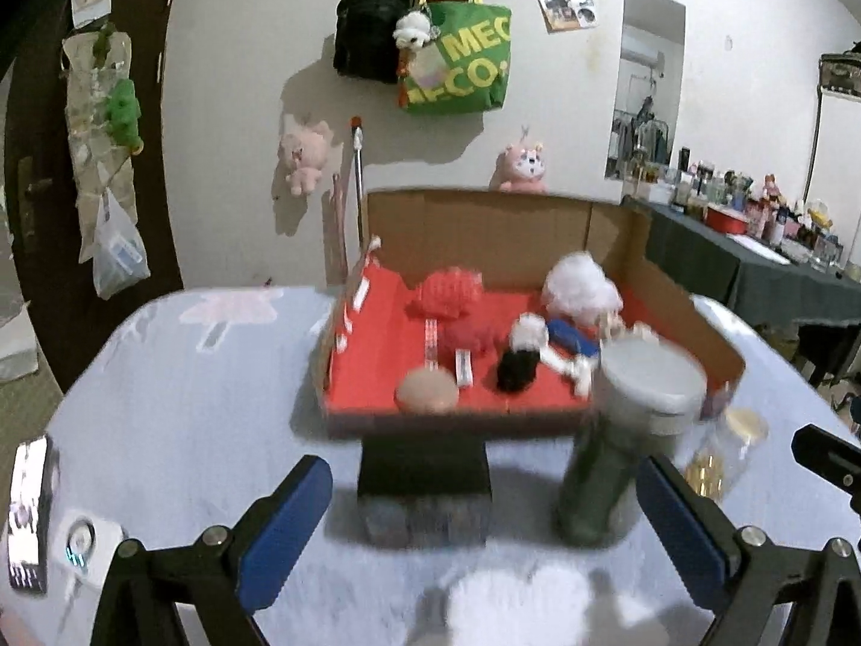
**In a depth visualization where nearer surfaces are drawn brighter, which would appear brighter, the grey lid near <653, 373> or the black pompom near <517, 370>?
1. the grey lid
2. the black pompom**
1. the grey lid

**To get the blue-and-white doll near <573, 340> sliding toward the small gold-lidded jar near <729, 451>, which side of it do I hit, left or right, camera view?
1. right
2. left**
2. left

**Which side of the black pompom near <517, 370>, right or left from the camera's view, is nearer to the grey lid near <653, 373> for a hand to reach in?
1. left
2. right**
2. right

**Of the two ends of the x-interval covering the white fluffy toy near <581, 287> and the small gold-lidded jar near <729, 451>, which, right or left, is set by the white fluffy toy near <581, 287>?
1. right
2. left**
2. left

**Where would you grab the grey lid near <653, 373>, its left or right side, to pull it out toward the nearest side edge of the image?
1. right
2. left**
1. right

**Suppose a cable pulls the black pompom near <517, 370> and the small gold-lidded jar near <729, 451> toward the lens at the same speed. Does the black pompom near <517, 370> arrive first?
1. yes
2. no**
2. no

